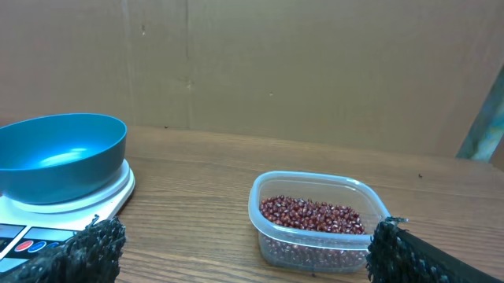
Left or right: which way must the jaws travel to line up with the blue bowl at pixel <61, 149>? Left
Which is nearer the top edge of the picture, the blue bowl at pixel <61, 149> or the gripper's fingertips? The blue bowl at pixel <61, 149>
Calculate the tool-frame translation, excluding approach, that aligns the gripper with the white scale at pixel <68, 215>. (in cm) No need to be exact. Left 22 centimetres, then down 14 centimetres
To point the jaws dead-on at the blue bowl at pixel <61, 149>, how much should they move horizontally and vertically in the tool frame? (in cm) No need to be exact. Left 30 centimetres, then down 11 centimetres
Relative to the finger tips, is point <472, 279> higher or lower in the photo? Lower
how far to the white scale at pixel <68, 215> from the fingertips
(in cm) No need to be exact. Approximately 32 centimetres
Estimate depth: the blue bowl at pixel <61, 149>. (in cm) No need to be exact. Approximately 40 centimetres
